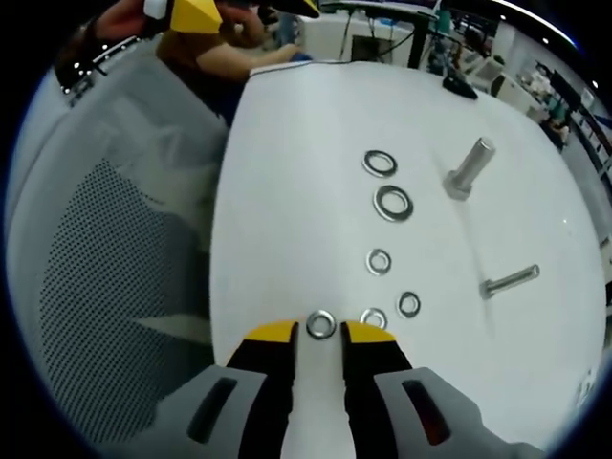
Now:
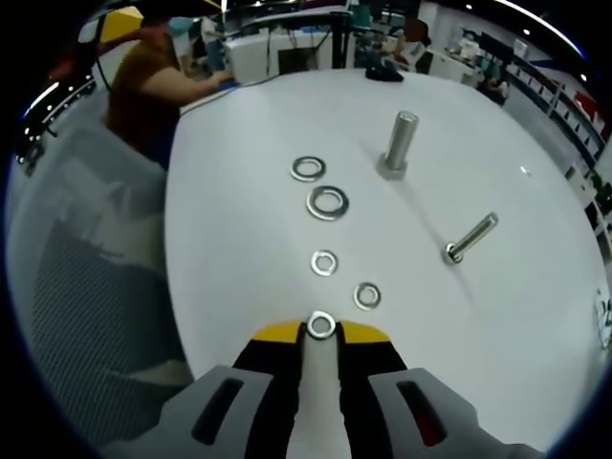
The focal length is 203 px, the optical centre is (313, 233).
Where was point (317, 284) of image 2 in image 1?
[368, 281]
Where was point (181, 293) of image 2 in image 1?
[224, 253]
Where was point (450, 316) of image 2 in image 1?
[469, 345]
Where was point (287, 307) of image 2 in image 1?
[332, 295]
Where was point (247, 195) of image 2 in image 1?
[315, 173]
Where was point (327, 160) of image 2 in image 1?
[399, 160]
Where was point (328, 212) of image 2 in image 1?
[392, 213]
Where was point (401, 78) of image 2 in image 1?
[475, 97]
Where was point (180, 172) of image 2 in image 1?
[246, 132]
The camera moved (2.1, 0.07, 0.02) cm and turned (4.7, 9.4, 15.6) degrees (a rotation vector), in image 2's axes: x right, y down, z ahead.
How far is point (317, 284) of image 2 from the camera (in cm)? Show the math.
Same point in image 1: (368, 281)
Lens distortion: small
Without the rotation = (368, 281) rotated by (-4.7, -9.4, -15.6) degrees = (347, 285)
Parallax in x = 347 - 317 = 30 px
Pixels from centre = 347 - 313 = 34 px
Depth = (focal length * move right - pixels from centre * move ahead) / parallax = (203 * 2.1 - 34 * 0.02) / 30 = (426.3 - 0.68) / 30 = 425.62 / 30 = 14.2 cm
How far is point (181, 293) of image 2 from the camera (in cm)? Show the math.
Same point in image 1: (224, 253)
Lens distortion: too large to triangulate
Depth ≈ 13.2 cm
